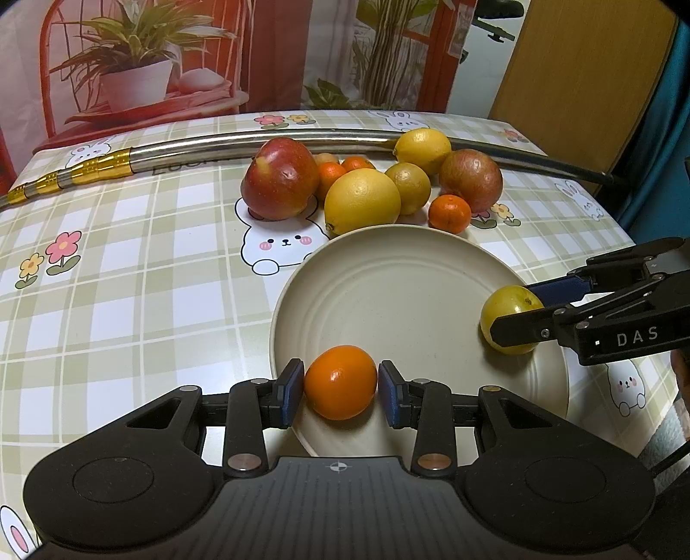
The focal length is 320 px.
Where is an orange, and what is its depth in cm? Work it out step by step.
Position in the image: (341, 382)
Edge pixels: (340, 345), (340, 421)
Size in pixels = 421 - 345 = 76 px
Actual size ~ 3.6 cm
Depth = focal length * actual size / size in pixels = 320 * 3.6 / 76 = 15.2 cm
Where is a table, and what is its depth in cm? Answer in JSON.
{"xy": [130, 310], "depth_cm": 18.8}
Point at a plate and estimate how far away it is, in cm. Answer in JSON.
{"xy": [401, 276], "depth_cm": 23.1}
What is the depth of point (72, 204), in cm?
23.9
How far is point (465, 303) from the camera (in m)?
0.225
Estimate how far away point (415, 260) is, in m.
0.239
